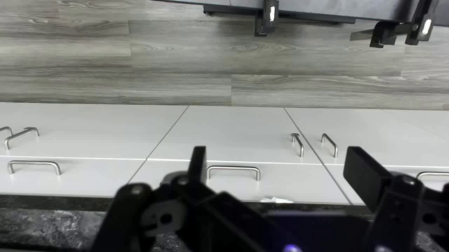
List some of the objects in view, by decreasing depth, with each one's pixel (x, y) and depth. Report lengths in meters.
1. white cabinet: [130, 132]; 0.724 m
2. white cabinet: [228, 134]; 0.719 m
3. white cabinet: [391, 141]; 0.684 m
4. white cabinet: [83, 177]; 0.503 m
5. white cabinet: [309, 183]; 0.487 m
6. dark gray table: [38, 223]; 0.420 m

